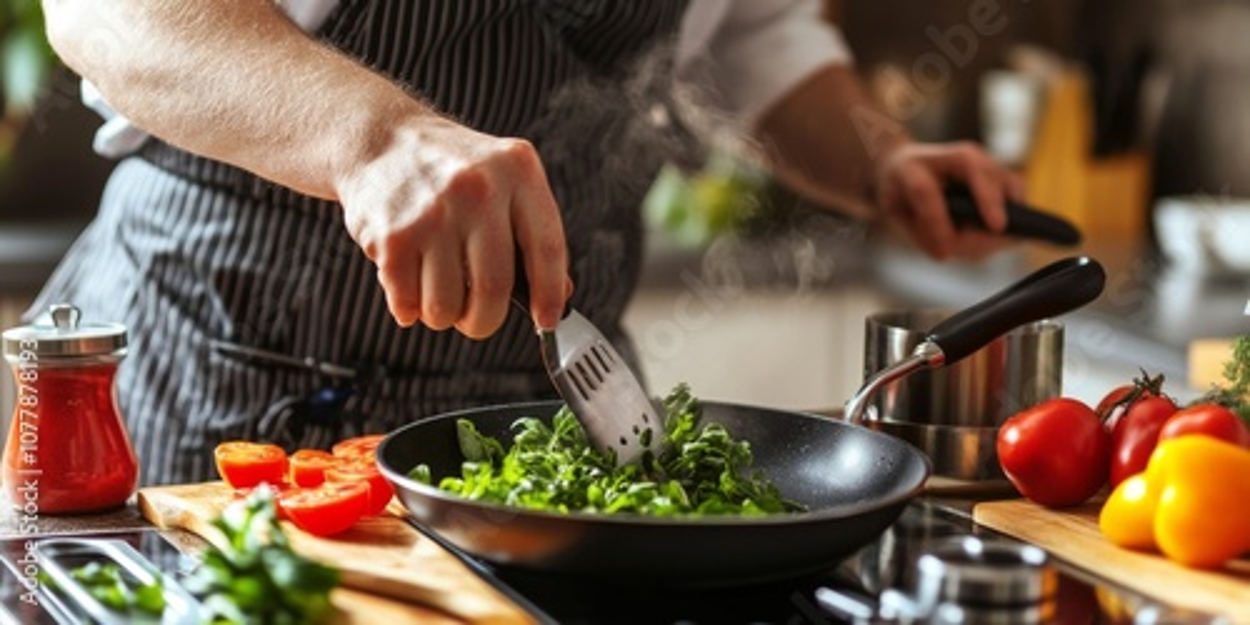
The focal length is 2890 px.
The knife block @ 1081,171 — depth? Use metres. A rough figure will do.
=> 3.1 m.
